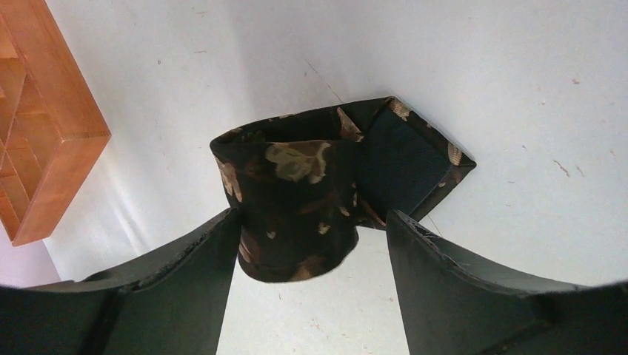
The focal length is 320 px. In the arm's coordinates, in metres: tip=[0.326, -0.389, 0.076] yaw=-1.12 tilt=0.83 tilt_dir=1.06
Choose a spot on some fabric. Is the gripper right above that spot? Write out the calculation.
Fabric: at (321, 166)
Spot straight below the gripper: (310, 215)
Gap right in the image ≈ 0.003 m
Gap up in the image ≈ 0.023 m
Image right, in the arm's axes = (cos(yaw), sin(yaw)) = (cos(-1.12), sin(-1.12)) = (0.436, -0.900)
Image up, in the arm's axes = (-sin(yaw), cos(yaw)) = (0.900, 0.436)
Move = gap right · image right + gap up · image up = 0.003 · (0.436, -0.900) + 0.023 · (0.900, 0.436) = (0.022, 0.007) m
Target = tip + move = (0.326, -0.389) + (0.022, 0.007) = (0.348, -0.382) m
Length of the move = √(0.022² + 0.007²) = 0.023 m
Lined up (within 0.02 m)? 0.023 ≥ 0.02, so no
